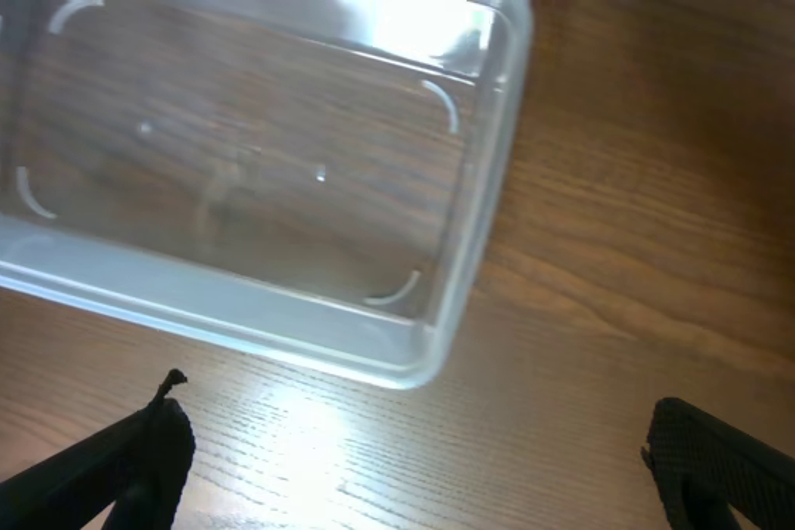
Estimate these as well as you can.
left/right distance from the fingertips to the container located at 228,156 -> Left by 123 millimetres.
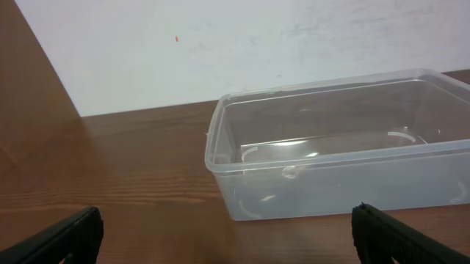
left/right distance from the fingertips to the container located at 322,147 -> Right by 140 millimetres.
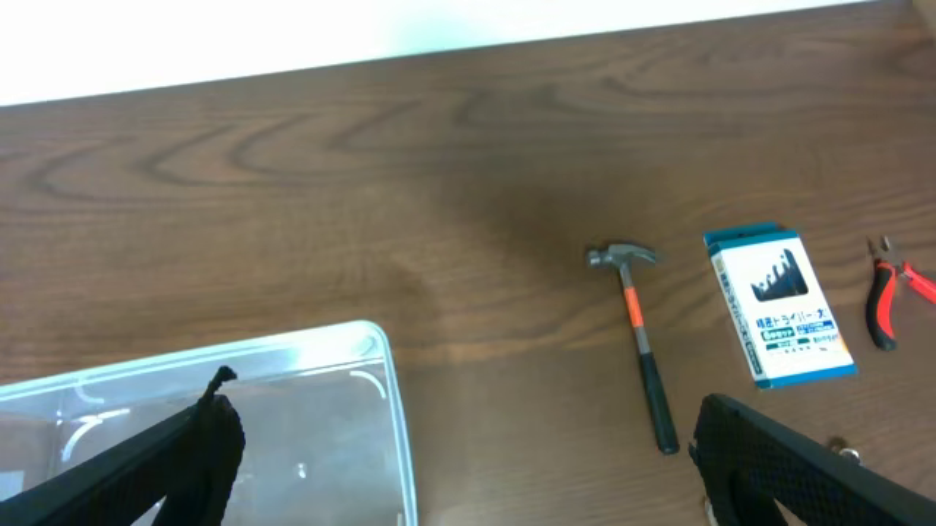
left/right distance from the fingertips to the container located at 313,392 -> Left by 132 millimetres.
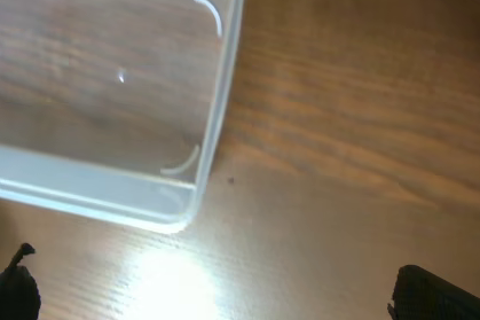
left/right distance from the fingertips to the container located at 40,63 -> Left by 151 millimetres.
